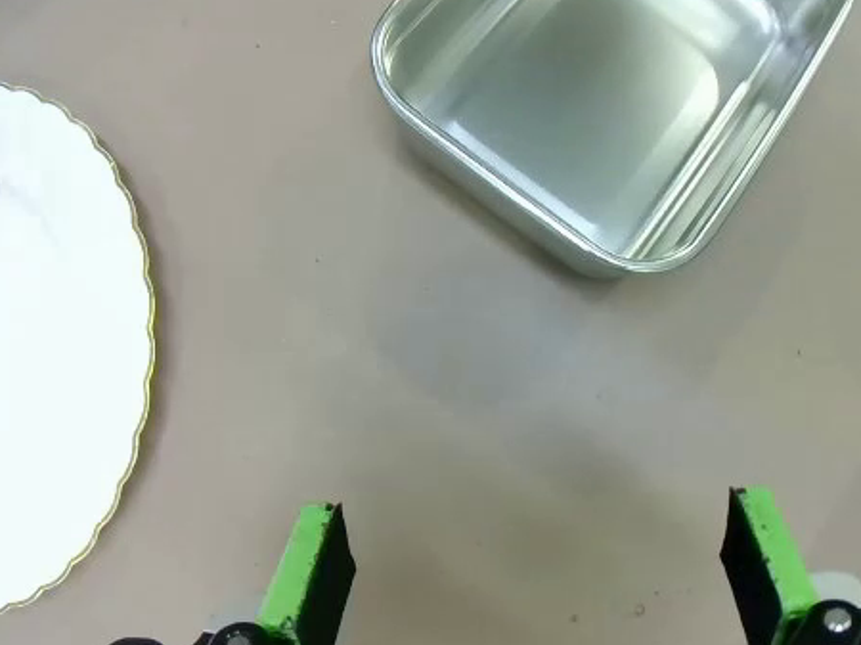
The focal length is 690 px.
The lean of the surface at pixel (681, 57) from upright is 86 degrees.
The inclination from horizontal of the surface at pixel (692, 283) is 0 degrees.
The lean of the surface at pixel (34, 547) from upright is 78 degrees.
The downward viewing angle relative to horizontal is 83 degrees.
